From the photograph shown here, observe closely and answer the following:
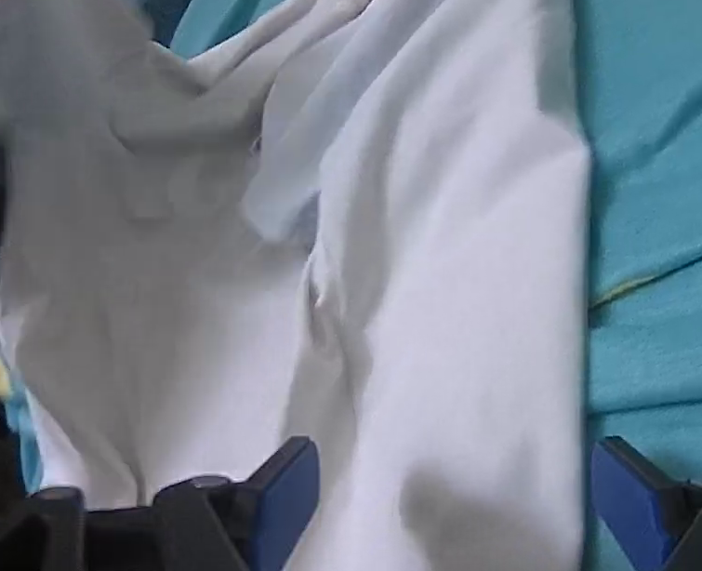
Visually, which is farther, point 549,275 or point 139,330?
point 139,330

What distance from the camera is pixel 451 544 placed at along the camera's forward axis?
0.175m

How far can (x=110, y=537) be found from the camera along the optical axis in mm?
88

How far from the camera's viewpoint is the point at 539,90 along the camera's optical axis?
23.7cm

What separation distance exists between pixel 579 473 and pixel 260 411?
0.405ft

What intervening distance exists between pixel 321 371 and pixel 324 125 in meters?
0.124

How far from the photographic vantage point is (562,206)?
21.4 centimetres

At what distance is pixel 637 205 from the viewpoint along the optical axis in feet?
0.703

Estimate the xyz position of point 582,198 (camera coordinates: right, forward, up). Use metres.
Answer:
(0.074, 0.214, 0.028)

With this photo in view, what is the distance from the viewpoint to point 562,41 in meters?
0.258

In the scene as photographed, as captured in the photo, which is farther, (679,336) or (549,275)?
(549,275)

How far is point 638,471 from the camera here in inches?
4.19

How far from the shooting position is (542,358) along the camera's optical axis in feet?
0.624

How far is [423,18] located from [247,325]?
16.1cm

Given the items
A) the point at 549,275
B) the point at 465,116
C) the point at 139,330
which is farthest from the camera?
the point at 139,330

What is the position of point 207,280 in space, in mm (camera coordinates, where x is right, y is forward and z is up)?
(-66, 312, 2)

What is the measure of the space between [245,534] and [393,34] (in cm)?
26.0

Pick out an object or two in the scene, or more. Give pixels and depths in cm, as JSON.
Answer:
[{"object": "white garment", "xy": [442, 231], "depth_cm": 23.7}]
